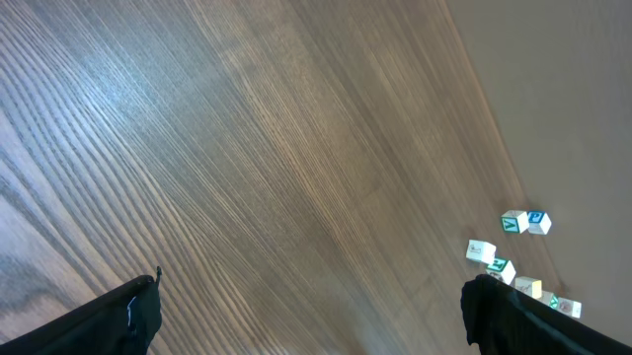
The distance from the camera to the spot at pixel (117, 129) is 11.0 in.
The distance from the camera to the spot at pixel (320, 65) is 15.1 in.
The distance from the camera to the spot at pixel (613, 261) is 21.9 in.
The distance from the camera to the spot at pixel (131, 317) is 3.2 in.
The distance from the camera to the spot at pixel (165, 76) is 11.7 in.
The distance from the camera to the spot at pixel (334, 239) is 15.2 in.
